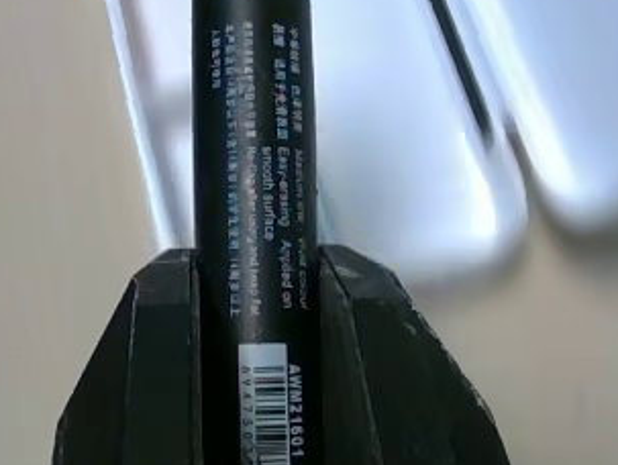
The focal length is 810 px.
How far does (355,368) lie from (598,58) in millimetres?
123

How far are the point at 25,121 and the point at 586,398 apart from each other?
0.157 metres

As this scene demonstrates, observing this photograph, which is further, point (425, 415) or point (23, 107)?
point (23, 107)

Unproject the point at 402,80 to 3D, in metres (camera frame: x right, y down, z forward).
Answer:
(0.024, -0.040, 0.216)

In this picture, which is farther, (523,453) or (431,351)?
(523,453)

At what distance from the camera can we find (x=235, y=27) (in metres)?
0.120

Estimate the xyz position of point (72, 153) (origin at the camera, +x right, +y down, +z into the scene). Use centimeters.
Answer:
(-6.3, -2.1, 20.8)

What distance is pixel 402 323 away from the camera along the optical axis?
101 mm

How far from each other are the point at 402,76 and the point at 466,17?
2.2cm

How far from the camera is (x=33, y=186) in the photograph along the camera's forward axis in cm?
20.4

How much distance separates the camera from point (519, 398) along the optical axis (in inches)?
7.66

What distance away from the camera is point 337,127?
0.210 m

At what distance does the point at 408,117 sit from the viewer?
0.212m

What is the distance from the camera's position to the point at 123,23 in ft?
0.722

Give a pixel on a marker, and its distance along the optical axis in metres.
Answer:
[251,151], 0.116 metres

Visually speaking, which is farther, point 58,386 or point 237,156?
point 58,386

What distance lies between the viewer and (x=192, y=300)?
10.3 centimetres

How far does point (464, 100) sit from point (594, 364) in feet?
0.234
